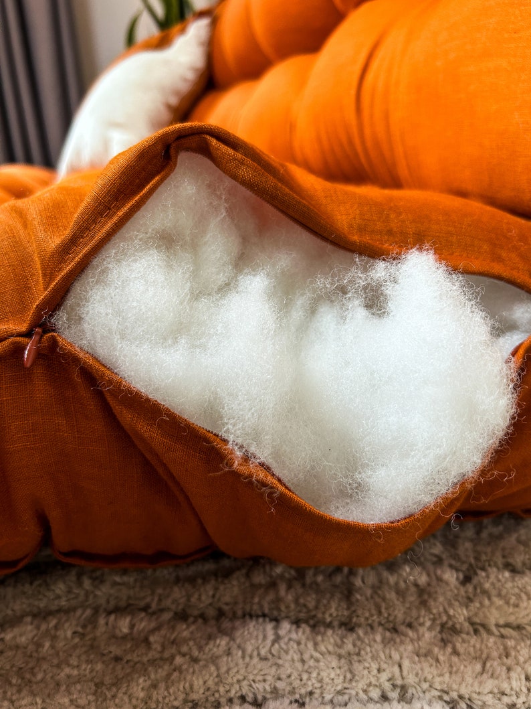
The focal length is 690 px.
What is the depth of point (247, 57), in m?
0.922
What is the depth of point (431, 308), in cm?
34.9
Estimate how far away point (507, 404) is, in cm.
36.0
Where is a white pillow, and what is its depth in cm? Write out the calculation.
Location: (135, 100)
Endpoints: (57, 171), (210, 31)
Span in pixels = √((210 − 57)² + (171 − 31)²) = 207 px
True span ≈ 27.0 cm
Depth = focal length × true span / span in pixels = 690 × 27.0 / 207 = 90.0 cm
